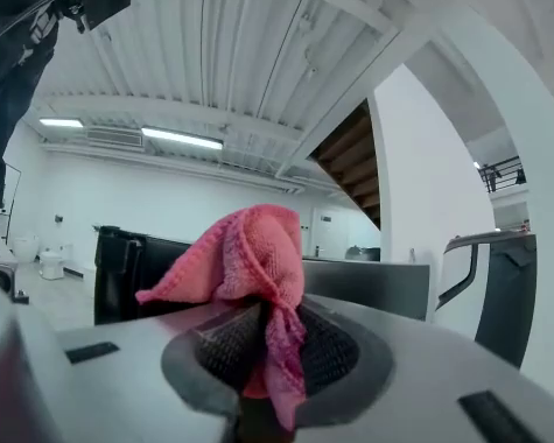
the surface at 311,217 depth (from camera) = 401.2cm.
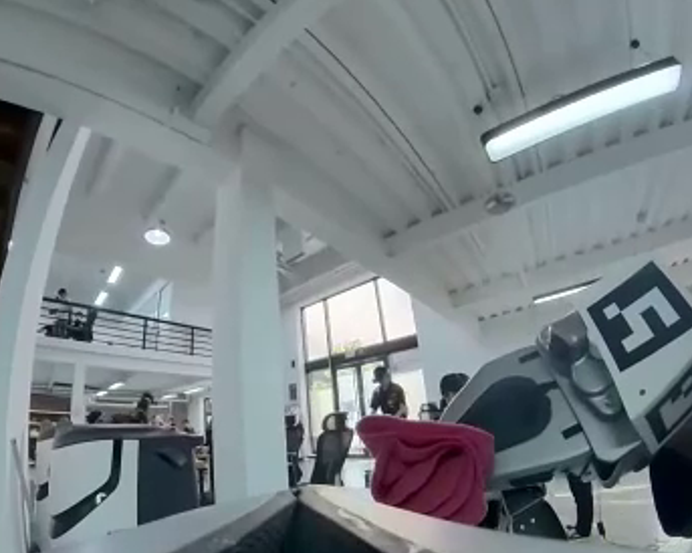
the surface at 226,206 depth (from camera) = 151.0cm.
